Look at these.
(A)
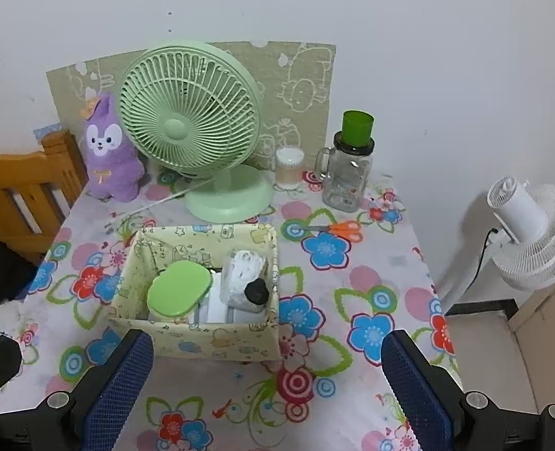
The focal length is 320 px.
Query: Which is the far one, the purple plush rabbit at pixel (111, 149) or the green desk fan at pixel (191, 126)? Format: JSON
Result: {"result": "purple plush rabbit"}
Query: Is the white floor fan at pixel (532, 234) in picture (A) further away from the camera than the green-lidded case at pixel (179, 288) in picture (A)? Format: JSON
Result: {"result": true}
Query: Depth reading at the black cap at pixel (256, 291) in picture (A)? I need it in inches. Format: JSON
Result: {"result_in": 14.9}
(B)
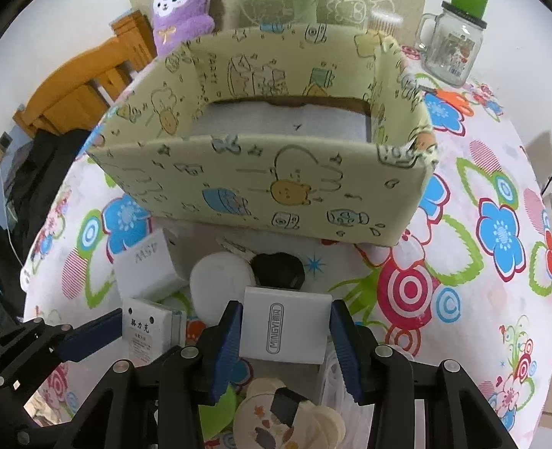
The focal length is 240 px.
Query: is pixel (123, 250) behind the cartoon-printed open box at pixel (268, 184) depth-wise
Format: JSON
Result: {"result": true}
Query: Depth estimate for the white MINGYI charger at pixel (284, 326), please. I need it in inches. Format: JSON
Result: {"result_in": 4.3}
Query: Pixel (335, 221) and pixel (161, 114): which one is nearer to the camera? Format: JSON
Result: {"result": "pixel (335, 221)"}
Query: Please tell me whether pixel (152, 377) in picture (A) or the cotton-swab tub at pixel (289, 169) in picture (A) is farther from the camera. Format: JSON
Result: {"result": "cotton-swab tub at pixel (289, 169) in picture (A)"}
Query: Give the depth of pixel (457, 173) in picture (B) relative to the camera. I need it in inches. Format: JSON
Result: {"result_in": 7.1}
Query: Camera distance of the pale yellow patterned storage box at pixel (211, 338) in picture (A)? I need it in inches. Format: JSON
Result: {"result_in": 12.8}
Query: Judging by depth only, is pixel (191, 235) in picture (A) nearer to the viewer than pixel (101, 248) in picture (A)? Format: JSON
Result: {"result": true}
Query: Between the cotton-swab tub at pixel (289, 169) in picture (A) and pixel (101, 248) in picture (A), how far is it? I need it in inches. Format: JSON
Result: {"result_in": 15.2}
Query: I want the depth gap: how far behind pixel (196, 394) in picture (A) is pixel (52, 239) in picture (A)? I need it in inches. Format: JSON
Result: {"result_in": 16.8}
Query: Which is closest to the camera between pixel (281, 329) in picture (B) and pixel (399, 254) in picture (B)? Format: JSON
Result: {"result": "pixel (281, 329) in picture (B)"}
